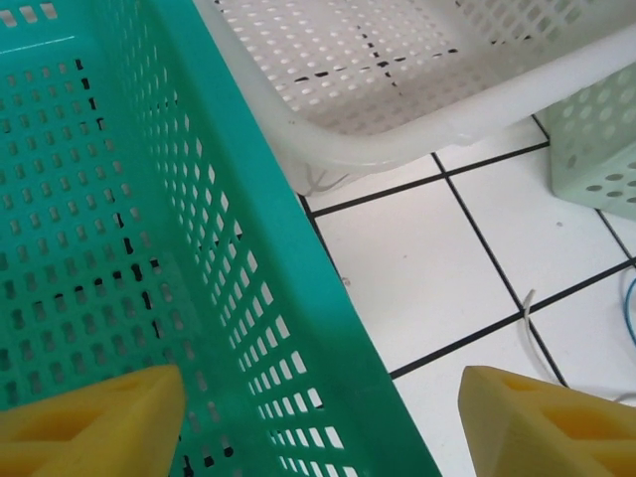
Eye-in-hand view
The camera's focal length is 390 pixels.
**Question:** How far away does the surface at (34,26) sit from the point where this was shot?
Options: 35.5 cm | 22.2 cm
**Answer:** 22.2 cm

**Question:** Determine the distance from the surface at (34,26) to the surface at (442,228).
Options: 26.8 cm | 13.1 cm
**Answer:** 26.8 cm

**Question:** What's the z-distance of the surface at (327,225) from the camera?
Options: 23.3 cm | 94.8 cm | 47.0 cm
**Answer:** 23.3 cm

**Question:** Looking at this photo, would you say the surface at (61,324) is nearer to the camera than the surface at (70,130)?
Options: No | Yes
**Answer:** Yes

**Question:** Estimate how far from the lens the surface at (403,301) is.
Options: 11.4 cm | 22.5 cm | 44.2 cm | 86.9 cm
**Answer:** 22.5 cm

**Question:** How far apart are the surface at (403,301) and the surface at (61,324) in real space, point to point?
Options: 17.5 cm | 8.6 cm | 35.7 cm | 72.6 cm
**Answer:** 17.5 cm

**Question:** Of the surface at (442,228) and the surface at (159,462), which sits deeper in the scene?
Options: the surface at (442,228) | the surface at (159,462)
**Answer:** the surface at (442,228)

